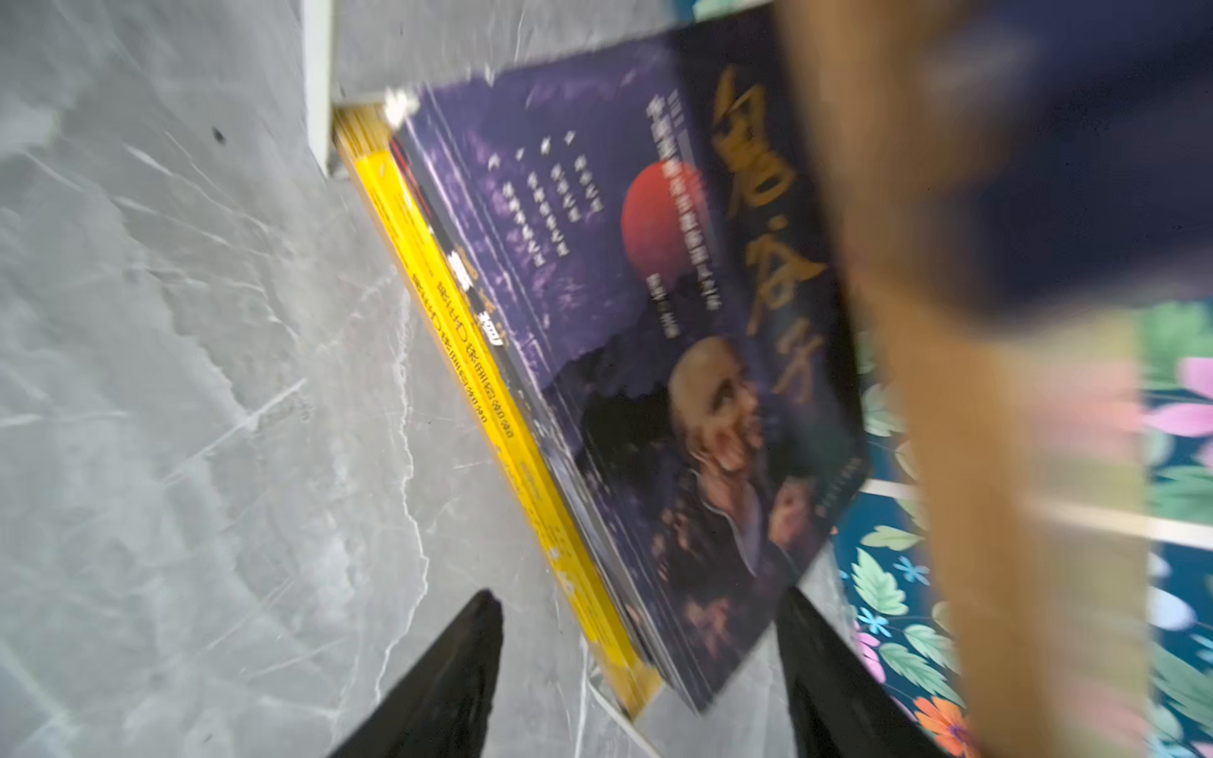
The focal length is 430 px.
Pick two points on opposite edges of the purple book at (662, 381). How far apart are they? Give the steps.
Actual size ~ 14.4 cm
Edge pixels: (576, 56), (738, 664)
Size in the image = sqrt((738 - 576)**2 + (664 - 56)**2) = 629 px
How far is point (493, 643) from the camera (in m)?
0.086
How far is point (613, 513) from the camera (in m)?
0.137
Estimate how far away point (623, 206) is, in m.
0.133
